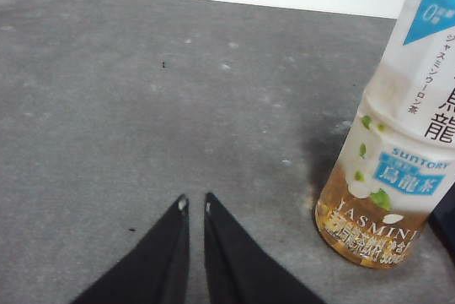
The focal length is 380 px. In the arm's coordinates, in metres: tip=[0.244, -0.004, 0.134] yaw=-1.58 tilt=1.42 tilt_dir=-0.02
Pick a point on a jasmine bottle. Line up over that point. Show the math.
Jasmine bottle: at (398, 131)
Where the gripper would land: below the image
Offset right in the image: about 0.104 m
Offset up in the image: about 0.076 m
Image right, in the arm's axes = (cos(yaw), sin(yaw)) = (cos(-1.58), sin(-1.58)) = (-0.009, -1.000)
Image up, in the arm's axes = (-sin(yaw), cos(yaw)) = (1.000, -0.009)
Move = offset right * image right + offset up * image up = 0.104 * (-0.009, -1.000) + 0.076 * (1.000, -0.009) = (0.075, -0.105) m
New position = tip + move = (0.244, -0.004) + (0.075, -0.105) = (0.319, -0.109) m
Distance to move = sqrt(0.075^2 + (-0.105)^2) = 0.129 m
Lined up to begin with (within 0.02 m)? 0.129 >= 0.02, so no
